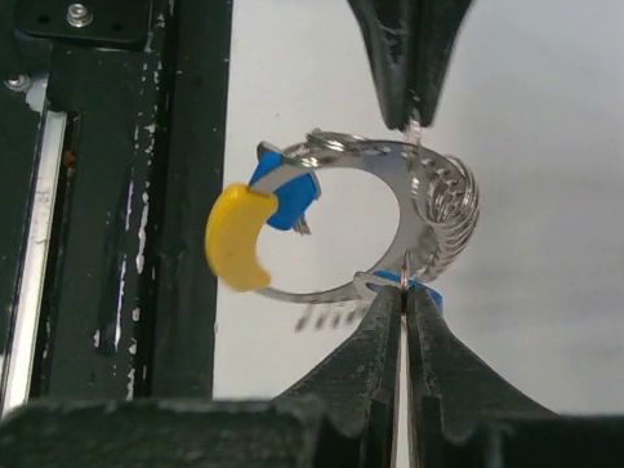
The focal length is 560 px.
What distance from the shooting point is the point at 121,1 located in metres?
0.369

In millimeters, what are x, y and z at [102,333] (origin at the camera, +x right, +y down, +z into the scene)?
(-110, 53, 319)

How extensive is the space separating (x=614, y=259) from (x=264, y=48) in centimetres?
28.1

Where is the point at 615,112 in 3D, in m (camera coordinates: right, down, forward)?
(0.233, -0.094, 0.395)

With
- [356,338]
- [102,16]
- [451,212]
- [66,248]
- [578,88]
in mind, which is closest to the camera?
[356,338]

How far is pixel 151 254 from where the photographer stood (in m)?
0.338

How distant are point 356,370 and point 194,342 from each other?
0.253 metres

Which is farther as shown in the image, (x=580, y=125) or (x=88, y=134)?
(x=580, y=125)

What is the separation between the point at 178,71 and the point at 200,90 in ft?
0.064

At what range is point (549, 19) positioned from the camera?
1.354 ft

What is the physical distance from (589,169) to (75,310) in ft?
1.125

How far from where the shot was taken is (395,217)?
0.354 metres

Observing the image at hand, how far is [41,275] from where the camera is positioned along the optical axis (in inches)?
12.78

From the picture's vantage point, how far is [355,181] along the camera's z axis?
0.359 meters

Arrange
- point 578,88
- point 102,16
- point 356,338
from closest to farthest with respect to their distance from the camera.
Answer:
point 356,338
point 102,16
point 578,88

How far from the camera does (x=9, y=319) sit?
316mm

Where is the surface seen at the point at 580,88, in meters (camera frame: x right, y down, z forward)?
(0.206, -0.113, 0.398)

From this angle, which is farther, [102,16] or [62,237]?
[102,16]

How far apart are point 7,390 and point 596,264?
1.164ft

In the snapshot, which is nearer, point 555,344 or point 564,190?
point 555,344

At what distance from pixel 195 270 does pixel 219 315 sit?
0.032m

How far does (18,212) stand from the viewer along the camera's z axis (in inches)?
13.06

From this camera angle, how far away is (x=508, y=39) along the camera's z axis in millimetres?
403
